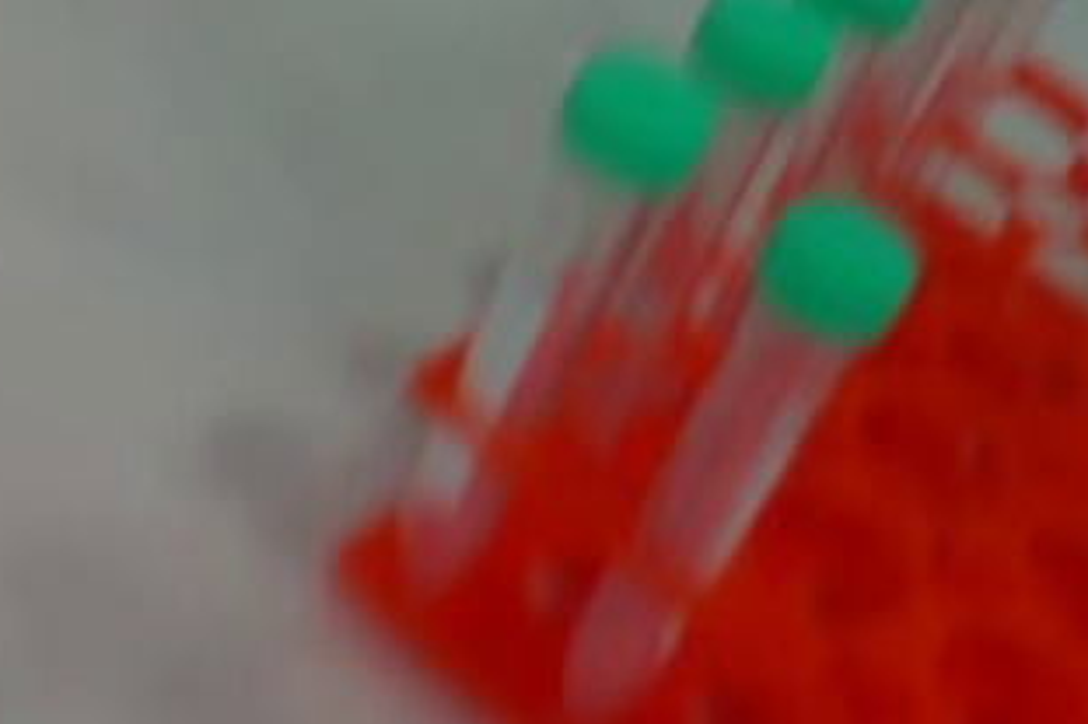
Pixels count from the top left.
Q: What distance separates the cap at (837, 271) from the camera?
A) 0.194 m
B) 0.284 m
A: B) 0.284 m
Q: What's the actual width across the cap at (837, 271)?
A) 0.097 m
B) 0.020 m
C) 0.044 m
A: B) 0.020 m
